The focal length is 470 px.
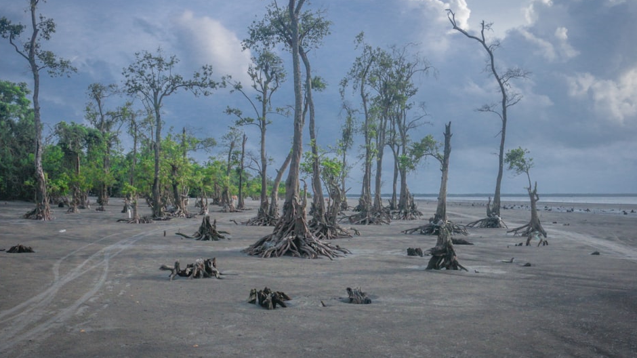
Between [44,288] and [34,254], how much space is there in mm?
5649

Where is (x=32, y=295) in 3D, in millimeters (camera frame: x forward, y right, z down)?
(8881, -5462, 2233)

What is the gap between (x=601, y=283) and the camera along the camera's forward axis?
442 inches

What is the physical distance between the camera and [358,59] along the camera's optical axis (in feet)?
136

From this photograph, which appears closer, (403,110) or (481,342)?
(481,342)

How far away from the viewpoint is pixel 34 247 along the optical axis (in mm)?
16046

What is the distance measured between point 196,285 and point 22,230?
1599 cm

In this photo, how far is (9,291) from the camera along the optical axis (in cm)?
922

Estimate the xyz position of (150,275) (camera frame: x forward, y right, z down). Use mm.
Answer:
(11572, -4171, 2398)

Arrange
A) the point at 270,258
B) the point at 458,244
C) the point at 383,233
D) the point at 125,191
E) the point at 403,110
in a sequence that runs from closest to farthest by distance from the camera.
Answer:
the point at 270,258
the point at 458,244
the point at 383,233
the point at 125,191
the point at 403,110

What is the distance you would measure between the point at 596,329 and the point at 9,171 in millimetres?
51632

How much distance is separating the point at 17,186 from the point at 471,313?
50364 millimetres

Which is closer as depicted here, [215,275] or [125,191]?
[215,275]

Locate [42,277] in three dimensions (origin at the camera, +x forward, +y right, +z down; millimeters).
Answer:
(10786, -6416, 2288)

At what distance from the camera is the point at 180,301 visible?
348 inches

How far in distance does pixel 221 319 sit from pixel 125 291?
10.4 feet

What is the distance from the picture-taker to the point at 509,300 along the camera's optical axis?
932cm

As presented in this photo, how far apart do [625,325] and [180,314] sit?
23.6ft

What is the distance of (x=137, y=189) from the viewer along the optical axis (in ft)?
123

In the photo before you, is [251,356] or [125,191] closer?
[251,356]

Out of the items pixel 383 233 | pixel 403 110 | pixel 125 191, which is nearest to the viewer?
pixel 383 233

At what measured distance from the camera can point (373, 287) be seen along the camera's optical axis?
10.5m

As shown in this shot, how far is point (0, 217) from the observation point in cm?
2798
